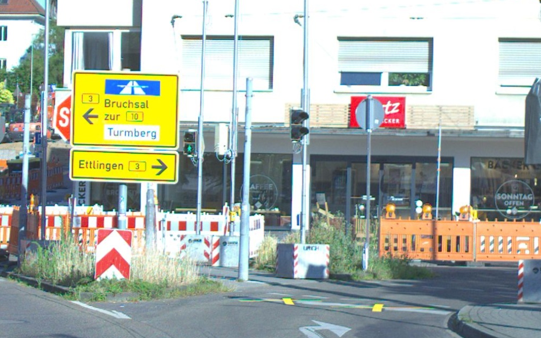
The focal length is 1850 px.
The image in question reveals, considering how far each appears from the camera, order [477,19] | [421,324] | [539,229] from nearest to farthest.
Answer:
[421,324] < [539,229] < [477,19]

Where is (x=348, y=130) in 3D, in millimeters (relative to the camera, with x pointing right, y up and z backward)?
(1983, 967, -47568)

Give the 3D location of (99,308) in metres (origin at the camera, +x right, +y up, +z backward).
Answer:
(-2.27, -1.83, -24.39)

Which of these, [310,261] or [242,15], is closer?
[310,261]

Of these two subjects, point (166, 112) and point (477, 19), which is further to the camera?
point (477, 19)

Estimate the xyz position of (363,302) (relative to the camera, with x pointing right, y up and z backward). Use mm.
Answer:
(1361, -1933, -27073)

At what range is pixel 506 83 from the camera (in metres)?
48.5

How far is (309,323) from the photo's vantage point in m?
22.4

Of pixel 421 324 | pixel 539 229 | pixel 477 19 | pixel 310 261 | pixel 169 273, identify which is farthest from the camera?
pixel 477 19

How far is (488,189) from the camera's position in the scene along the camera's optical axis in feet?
159

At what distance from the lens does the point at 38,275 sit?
1219 inches

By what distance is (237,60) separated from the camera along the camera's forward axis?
163 feet

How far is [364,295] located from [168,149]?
3.84 m

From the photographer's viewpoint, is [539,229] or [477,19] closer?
[539,229]

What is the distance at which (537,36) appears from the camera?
48402 millimetres

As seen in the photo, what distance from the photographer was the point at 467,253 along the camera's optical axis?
4238cm

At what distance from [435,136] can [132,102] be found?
1939cm

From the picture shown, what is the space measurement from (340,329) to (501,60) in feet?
92.2

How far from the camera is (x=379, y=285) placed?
31.5 m

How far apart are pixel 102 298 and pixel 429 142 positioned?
2384cm

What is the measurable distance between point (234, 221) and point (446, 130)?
607cm

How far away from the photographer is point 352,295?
28.4 metres

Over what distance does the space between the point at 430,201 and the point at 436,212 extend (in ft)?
1.40
